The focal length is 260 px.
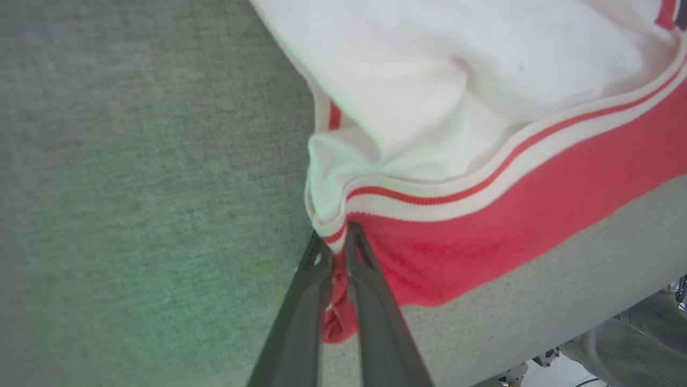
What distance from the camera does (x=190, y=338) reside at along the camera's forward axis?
0.096m

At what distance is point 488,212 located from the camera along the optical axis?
0.344 feet

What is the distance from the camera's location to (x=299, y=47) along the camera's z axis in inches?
2.73

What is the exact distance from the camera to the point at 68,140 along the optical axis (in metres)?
0.066

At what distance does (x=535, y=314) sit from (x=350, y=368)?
12.0cm

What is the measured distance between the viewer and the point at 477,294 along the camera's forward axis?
0.435 feet

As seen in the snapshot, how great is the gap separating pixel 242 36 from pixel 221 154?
0.034 metres

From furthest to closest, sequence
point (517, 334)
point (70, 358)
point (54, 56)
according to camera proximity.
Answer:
point (517, 334)
point (70, 358)
point (54, 56)

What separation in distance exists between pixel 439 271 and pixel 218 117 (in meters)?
0.101

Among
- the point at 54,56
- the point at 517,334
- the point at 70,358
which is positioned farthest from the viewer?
the point at 517,334

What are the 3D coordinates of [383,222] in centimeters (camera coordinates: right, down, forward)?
(1.5, 1.3, 9.4)

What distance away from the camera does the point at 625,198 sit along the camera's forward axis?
0.434 feet

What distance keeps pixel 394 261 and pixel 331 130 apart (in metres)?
0.057

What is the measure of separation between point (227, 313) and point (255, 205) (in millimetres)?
45

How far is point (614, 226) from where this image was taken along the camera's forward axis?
0.485 feet

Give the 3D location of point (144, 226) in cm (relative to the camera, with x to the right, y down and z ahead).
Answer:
(-6.1, 1.2, 7.9)

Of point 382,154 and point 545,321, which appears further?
point 545,321

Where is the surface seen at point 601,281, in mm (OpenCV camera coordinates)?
(173, 64, 167)

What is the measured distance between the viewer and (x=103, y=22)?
0.061 m

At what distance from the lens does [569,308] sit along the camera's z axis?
6.59 inches

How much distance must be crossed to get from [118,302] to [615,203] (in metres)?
0.223

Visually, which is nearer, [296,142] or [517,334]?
[296,142]

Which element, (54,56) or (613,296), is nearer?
(54,56)
